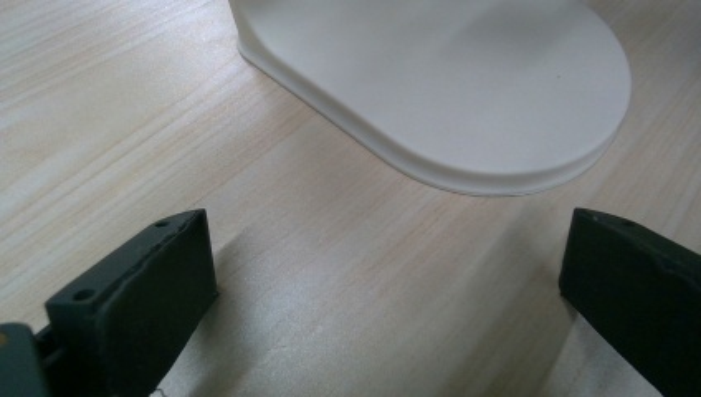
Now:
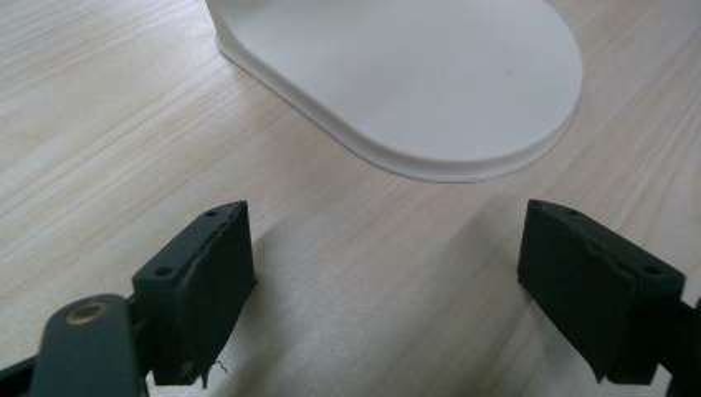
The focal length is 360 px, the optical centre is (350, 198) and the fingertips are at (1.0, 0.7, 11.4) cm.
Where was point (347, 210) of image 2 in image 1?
[378, 226]
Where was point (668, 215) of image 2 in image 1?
out of view
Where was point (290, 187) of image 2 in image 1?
[314, 202]
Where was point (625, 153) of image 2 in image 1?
[669, 158]
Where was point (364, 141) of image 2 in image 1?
[396, 149]
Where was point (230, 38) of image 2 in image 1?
[252, 39]
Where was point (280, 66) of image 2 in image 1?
[304, 69]
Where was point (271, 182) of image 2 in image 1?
[294, 197]
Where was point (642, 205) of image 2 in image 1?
[691, 216]
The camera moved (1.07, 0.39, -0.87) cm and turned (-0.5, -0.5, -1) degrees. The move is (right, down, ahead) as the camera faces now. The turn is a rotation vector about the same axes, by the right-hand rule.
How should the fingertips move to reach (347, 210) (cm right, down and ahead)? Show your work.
In image 1: (378, 226)
Lens distortion: small
Corrected for the turn = (378, 226) rotated by (0.5, 0.5, 1) degrees = (381, 223)
Disparity in x = 381 − 347 = 34 px
Pixels from centre = 381 − 350 = 31 px
Depth = (focal length × move right − pixels from centre × move ahead) ÷ disparity = (360 × 1.07 − 31 × (-0.87)) ÷ 34 = (385.2 − (-26.97)) ÷ 34 = 412.17 ÷ 34 = 12.1 cm
Right of the camera = (x − centre x) × depth ÷ focal length = (347 − 350) × 12.1 ÷ 360 = -0.1 cm
Down from the camera = (y − centre y) × depth ÷ focal length = (210 − 198) × 12.1 ÷ 360 = 0.4 cm
Offset = (right, down, depth) − fingertips = (-0.1, 0.4, 12.1) − (1.0, 0.7, 11.4) = (-1.1, -0.3, 0.7) cm
Between the fingers? maybe
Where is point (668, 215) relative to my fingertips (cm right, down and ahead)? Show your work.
In image 1: out of view, so can't triangulate
Depth ≈ 12.0 cm
Right of the camera = (x − centre x) × depth ÷ focal length = (668 − 350) × 12.0 ÷ 360 = 10.6 cm
Down from the camera = (y − centre y) × depth ÷ focal length = (215 − 198) × 12.0 ÷ 360 = 0.6 cm
Offset = (right, down, depth) − fingertips = (10.6, 0.6, 12.0) − (1.0, 0.7, 11.4) = (9.6, -0.1, 0.6) cm
Between the fingers? no
